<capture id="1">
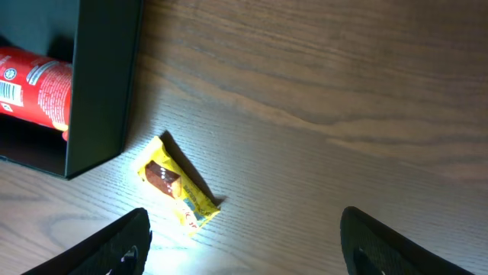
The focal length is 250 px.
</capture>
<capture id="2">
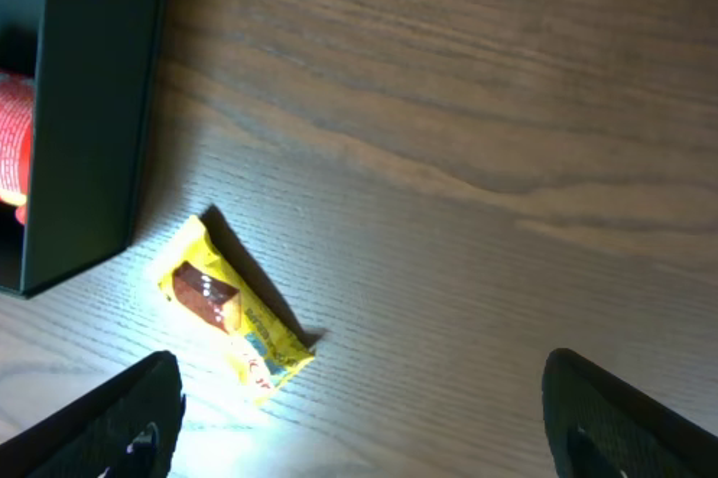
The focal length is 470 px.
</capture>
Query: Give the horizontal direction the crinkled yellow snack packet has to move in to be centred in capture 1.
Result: right
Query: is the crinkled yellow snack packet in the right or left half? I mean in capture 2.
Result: left
